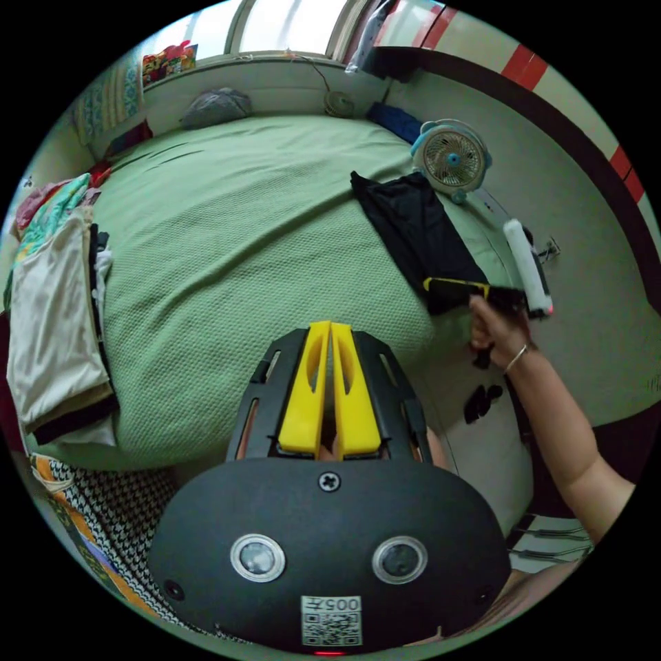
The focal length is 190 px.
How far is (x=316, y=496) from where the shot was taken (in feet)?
0.14

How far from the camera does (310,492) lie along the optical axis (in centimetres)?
4.4

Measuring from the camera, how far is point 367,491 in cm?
4.4
